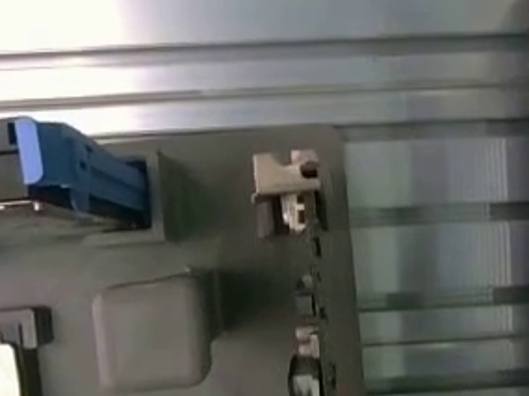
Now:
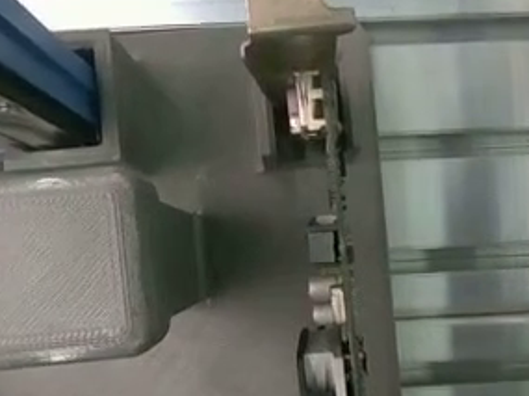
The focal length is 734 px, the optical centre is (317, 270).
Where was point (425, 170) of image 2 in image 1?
[385, 234]
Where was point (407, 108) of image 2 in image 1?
[370, 189]
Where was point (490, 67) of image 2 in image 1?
[433, 158]
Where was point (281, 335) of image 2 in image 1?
[278, 358]
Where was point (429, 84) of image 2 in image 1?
[388, 171]
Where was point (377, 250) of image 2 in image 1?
[348, 296]
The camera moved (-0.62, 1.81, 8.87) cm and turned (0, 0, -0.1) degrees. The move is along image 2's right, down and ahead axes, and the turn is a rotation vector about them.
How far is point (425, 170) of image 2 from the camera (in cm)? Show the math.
In image 1: (385, 234)
Lens distortion: small
Without the rotation = (385, 234) rotated by (0, 0, 0.1) degrees = (385, 234)
Parallax in y = 234 - 170 = 64 px
Pixels from centre = 234 - 270 = -36 px
Depth = (focal length × move down - pixels from centre × move ahead) / parallax = (734 × 1.81 - (-36) × 8.87) / 64 = (1328.54 - (-319.32)) / 64 = 1647.86 / 64 = 25.7 cm
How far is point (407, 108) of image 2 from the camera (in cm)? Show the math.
In image 1: (370, 189)
Lens distortion: small
Without the rotation = (370, 189) rotated by (0, 0, 0.1) degrees = (370, 189)
Parallax in y = 189 - 108 = 81 px
Pixels from centre = 189 - 270 = -81 px
Depth = (focal length × move down - pixels from centre × move ahead) / parallax = (734 × 1.81 - (-81) × 8.87) / 81 = (1328.54 - (-718.47)) / 81 = 2047.01 / 81 = 25.3 cm
